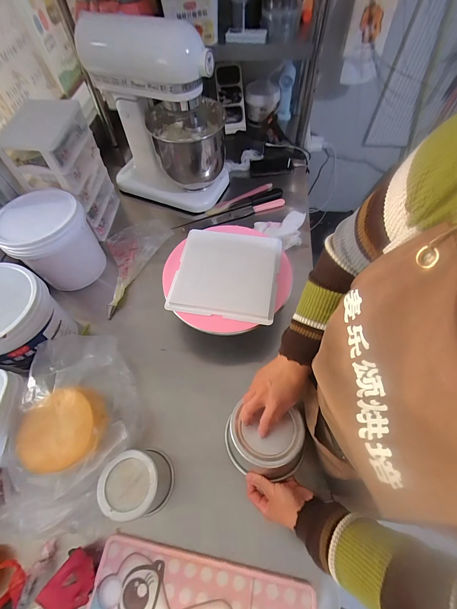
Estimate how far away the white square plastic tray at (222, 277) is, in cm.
60.0
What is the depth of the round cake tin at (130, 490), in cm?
50.1
